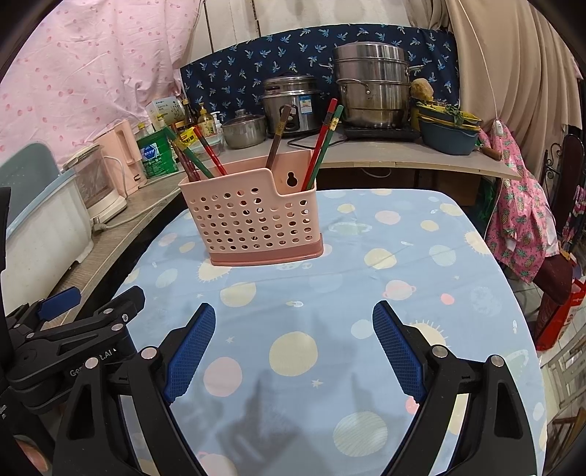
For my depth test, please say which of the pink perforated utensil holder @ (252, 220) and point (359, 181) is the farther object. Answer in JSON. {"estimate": "point (359, 181)"}
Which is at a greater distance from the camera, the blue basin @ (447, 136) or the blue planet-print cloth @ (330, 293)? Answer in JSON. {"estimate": "blue basin"}
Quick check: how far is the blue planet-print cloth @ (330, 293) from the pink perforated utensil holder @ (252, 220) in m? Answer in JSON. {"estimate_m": 0.139}
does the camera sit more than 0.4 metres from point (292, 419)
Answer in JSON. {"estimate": false}
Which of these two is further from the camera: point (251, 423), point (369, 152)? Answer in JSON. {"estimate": "point (369, 152)"}
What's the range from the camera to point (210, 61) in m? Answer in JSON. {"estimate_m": 0.829}
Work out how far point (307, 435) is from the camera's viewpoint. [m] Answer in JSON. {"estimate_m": 0.152}
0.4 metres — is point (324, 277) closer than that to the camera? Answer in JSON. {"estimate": true}
